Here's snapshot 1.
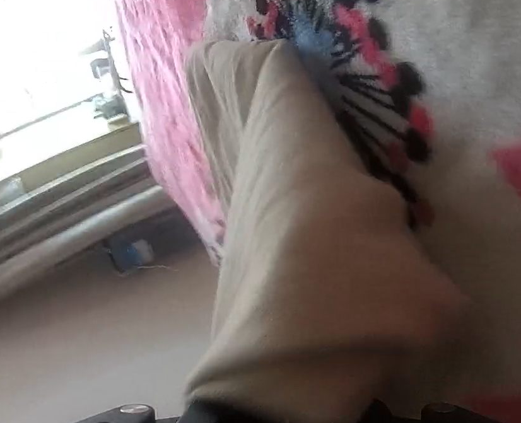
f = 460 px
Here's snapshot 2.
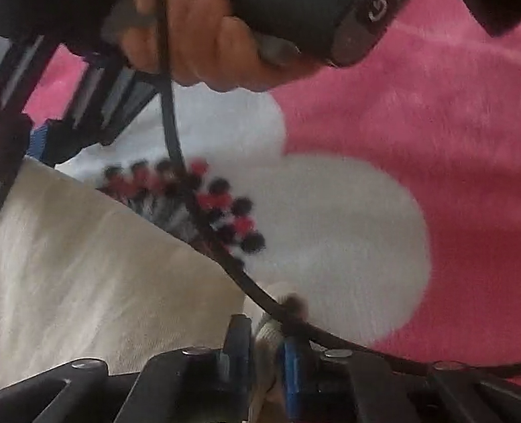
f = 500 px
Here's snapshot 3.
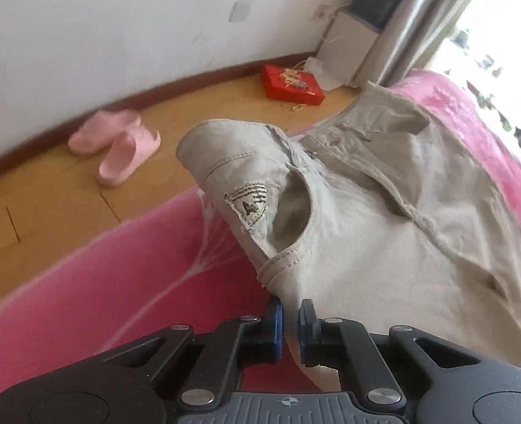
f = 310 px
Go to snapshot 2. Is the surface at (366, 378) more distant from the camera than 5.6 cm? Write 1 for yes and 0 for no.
1
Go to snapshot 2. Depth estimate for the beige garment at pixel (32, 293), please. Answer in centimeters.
19.1 cm
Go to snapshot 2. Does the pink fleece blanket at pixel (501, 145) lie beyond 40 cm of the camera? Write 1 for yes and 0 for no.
0
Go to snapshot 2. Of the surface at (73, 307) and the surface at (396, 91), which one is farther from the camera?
the surface at (396, 91)
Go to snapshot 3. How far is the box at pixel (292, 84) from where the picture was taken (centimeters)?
122.8 cm
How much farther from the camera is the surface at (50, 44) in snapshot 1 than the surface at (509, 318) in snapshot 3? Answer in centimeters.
219.4 cm
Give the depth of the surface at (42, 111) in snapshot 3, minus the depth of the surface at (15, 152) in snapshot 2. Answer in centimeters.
47.9 cm
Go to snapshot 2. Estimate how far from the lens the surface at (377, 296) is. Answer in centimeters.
18.1 cm
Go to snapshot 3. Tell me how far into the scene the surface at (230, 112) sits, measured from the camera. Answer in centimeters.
108.5 cm
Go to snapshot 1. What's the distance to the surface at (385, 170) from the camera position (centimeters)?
14.6 cm
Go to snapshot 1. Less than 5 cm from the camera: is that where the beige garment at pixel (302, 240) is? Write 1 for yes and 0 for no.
0
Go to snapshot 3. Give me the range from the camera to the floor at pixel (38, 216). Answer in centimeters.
66.1 cm
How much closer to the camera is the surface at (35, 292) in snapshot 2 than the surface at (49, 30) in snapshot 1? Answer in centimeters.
219.8 cm
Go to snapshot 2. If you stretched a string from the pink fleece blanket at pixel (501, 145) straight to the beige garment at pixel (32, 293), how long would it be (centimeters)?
21.3 cm
